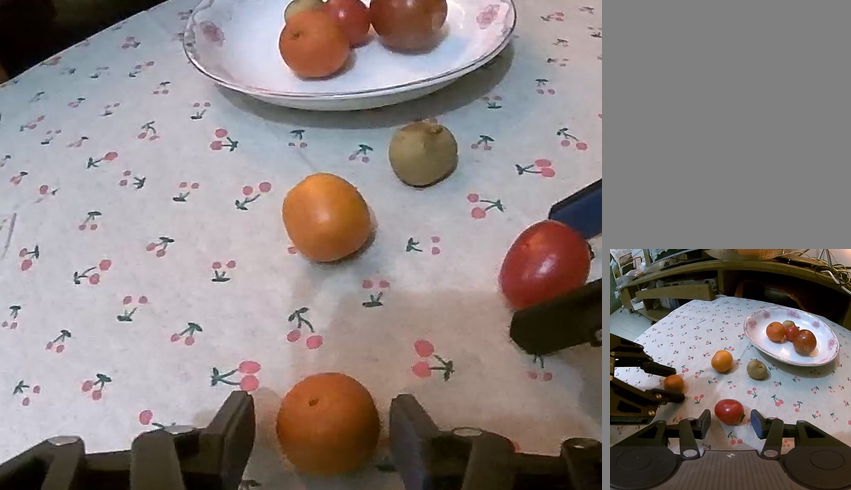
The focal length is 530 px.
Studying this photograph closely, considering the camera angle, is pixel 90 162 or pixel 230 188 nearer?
pixel 230 188

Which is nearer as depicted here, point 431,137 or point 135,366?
point 135,366

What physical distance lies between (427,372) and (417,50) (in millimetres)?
187

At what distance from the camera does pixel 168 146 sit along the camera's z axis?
0.877ft

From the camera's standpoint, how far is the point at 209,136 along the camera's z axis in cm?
26.6

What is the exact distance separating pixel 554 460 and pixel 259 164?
191 mm

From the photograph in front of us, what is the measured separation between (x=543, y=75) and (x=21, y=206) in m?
0.29

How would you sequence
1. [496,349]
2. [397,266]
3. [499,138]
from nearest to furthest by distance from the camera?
[496,349]
[397,266]
[499,138]

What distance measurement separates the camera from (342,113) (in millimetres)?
261

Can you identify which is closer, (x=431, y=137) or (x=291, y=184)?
(x=431, y=137)

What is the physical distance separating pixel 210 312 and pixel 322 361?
4.9cm

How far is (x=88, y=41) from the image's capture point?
14.25 inches

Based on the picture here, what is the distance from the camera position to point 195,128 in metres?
0.27

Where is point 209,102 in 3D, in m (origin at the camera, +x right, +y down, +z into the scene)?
(-0.052, -0.079, 0.285)

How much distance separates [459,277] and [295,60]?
0.459 ft

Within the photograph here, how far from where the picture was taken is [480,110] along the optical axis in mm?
249

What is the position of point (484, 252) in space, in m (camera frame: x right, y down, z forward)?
(0.072, 0.002, 0.199)

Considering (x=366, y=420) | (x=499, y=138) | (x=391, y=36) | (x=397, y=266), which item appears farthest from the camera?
(x=391, y=36)

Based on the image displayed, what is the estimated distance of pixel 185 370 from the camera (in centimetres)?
18.6

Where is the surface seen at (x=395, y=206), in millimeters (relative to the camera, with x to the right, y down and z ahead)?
(40, -16, 220)

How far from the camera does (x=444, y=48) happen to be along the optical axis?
276 mm

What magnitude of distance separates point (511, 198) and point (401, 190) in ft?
0.16

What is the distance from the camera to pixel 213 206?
237mm
